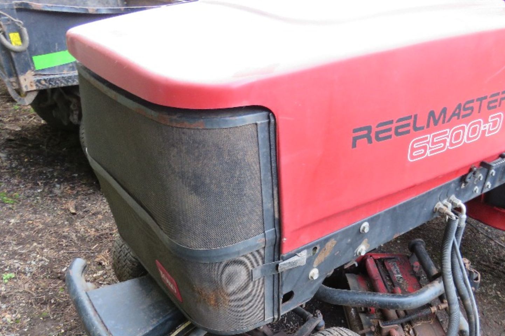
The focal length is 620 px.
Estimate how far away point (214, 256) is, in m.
1.44
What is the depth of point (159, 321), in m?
1.72
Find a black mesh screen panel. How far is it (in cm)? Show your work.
Location: (187, 200)
Endpoints: (84, 71), (257, 325)
Apparent span = sqrt((257 - 84)^2 + (325 - 71)^2) = 307 px
Real span: about 70.9 cm
Distance = focal length * real span / apparent span = 620 * 70.9 / 307 = 143.2 cm
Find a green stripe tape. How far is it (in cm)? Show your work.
Location: (52, 59)
Endpoints: (33, 63), (72, 56)
Apparent span = sqrt((72 - 33)^2 + (63 - 56)^2) = 40 px
Real span: about 18.0 cm
Distance = focal length * real span / apparent span = 620 * 18.0 / 40 = 279.0 cm
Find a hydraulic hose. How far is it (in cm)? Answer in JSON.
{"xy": [451, 308], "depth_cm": 183.8}
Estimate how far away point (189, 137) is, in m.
1.33
